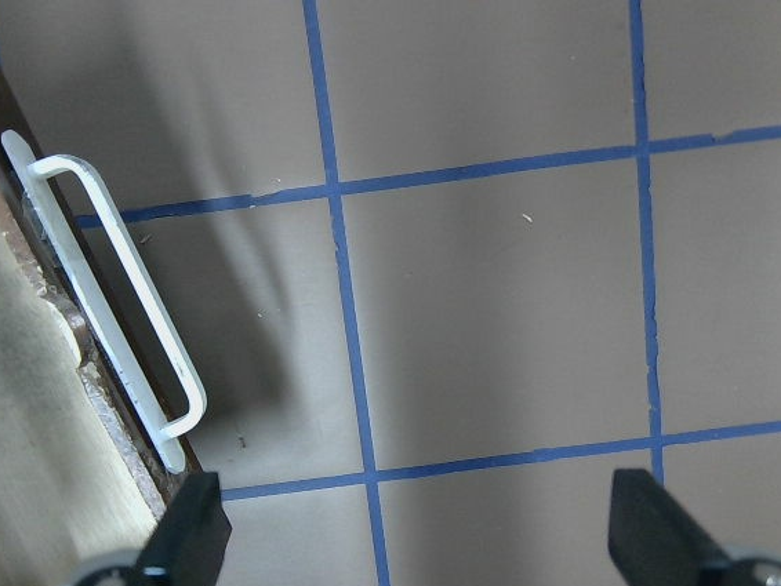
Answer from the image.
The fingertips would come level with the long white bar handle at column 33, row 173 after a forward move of 0.20 meters.
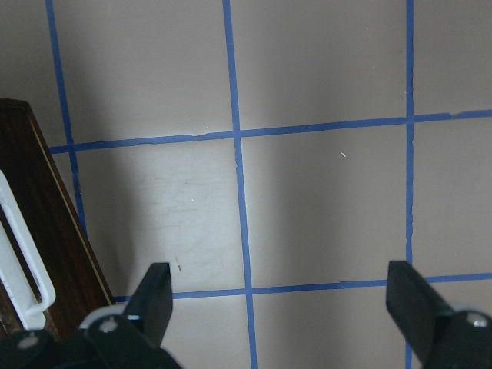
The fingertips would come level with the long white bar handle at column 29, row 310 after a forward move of 0.18 meters.
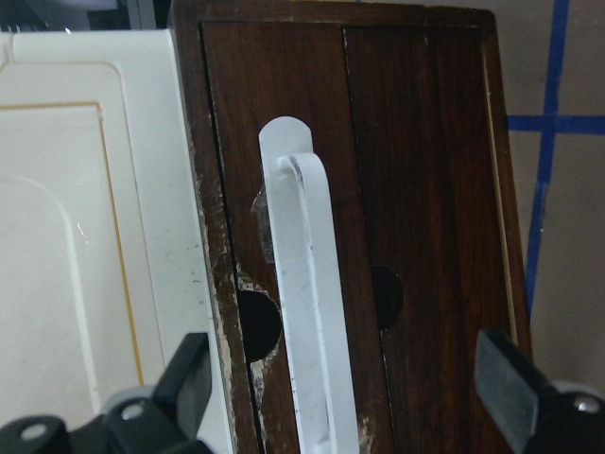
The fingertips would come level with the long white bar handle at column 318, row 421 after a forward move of 0.06 meters.
